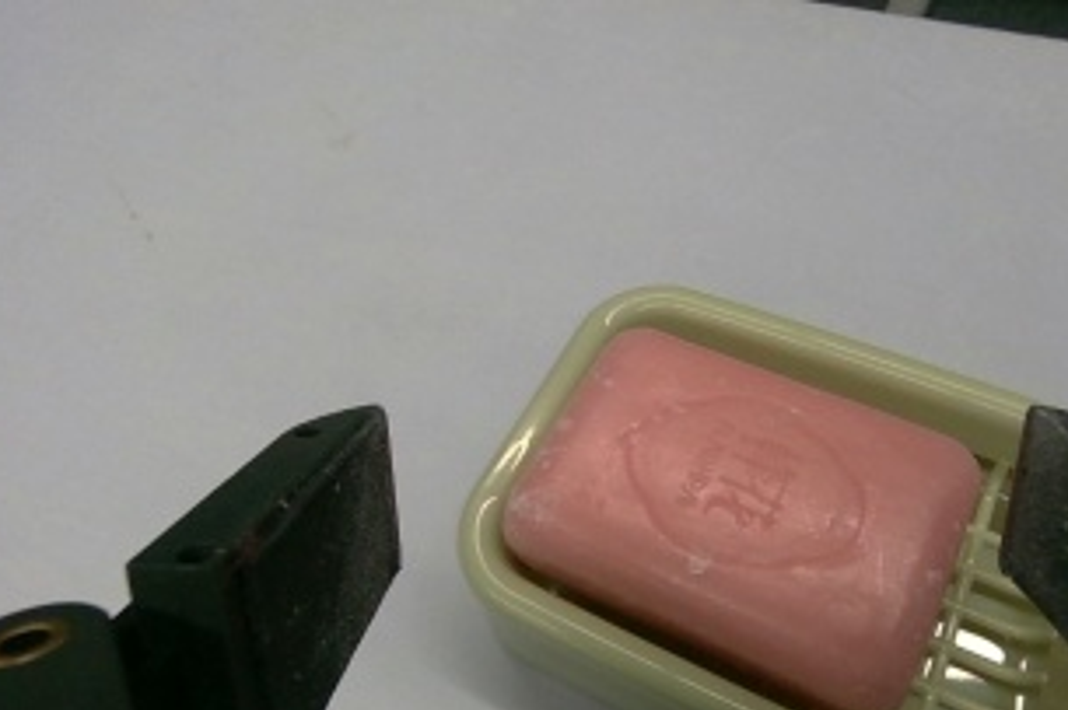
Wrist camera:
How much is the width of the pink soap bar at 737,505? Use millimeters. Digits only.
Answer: 52
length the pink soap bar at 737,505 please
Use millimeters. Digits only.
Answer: 75
